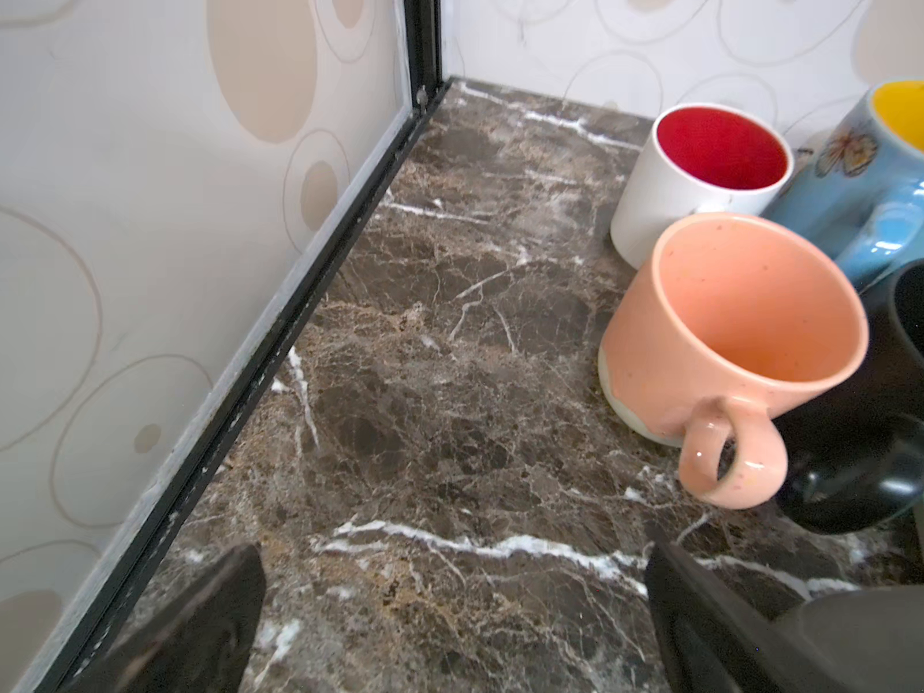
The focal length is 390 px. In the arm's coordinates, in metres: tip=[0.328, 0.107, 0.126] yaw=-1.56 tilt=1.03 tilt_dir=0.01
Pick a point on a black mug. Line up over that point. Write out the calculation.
Black mug: at (871, 412)
Spot straight below the gripper: (455, 586)
Error right in the image: about 0.181 m
Error up in the image: about 0.058 m
Image right, in the arm's axes = (cos(yaw), sin(yaw)) = (cos(-1.56), sin(-1.56)) = (0.011, -1.000)
Image up, in the arm's axes = (-sin(yaw), cos(yaw)) = (1.000, 0.011)
Move = error right * image right + error up * image up = 0.181 * (0.011, -1.000) + 0.058 * (1.000, 0.011) = (0.060, -0.180) m
Goal = tip + move = (0.328, 0.107) + (0.060, -0.180) = (0.388, -0.073) m
Length of the move = sqrt(0.060^2 + (-0.180)^2) = 0.190 m
Lined up to begin with (within 0.02 m)? 0.190 >= 0.02, so no
